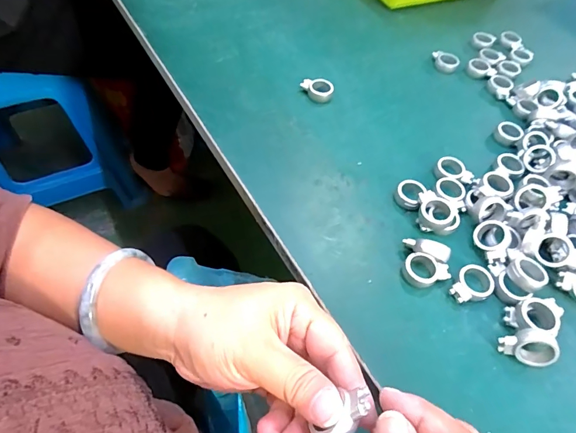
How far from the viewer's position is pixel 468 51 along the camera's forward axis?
48.2 cm

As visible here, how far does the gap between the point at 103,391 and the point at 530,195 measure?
346 mm

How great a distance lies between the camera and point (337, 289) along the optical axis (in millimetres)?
283

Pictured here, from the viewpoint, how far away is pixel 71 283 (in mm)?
251

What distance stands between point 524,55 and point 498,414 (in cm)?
42.2

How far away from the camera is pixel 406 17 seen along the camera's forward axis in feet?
1.72

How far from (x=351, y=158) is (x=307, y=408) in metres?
0.23

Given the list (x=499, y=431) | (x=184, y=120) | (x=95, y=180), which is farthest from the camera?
(x=184, y=120)

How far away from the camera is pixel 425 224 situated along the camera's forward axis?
1.016ft

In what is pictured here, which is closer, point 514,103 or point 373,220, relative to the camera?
point 373,220

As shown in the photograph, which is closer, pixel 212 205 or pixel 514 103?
pixel 514 103

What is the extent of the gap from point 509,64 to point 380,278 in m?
0.34

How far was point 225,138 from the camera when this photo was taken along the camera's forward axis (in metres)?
0.36

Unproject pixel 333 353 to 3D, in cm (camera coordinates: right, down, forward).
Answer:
(2.4, 7.2, 20.4)

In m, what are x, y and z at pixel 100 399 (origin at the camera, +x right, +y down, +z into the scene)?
(-0.094, 0.091, 0.193)

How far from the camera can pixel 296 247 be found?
300mm

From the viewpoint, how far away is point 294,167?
13.49 inches

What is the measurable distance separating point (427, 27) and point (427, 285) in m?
0.38

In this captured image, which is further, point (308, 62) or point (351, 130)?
point (308, 62)

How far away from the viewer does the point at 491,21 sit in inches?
20.75

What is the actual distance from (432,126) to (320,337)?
0.909 feet

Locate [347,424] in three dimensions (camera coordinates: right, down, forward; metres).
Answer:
(0.028, 0.096, 0.180)

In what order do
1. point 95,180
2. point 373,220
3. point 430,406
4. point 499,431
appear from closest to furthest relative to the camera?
point 430,406
point 499,431
point 373,220
point 95,180
